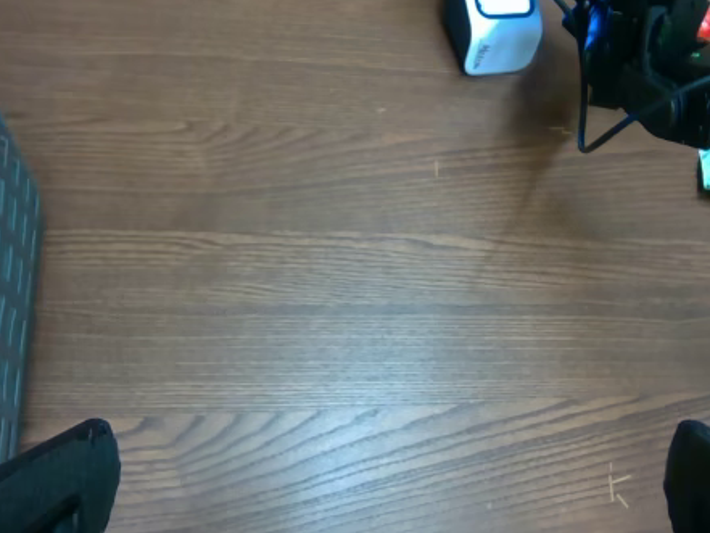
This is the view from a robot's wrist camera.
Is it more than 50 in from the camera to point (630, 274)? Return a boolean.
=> false
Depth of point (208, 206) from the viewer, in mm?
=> ~490 mm
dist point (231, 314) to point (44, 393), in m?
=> ~0.149 m
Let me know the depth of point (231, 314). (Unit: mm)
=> ~452 mm
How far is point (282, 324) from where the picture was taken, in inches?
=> ~17.9 in
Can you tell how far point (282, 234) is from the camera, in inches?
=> ~19.2 in
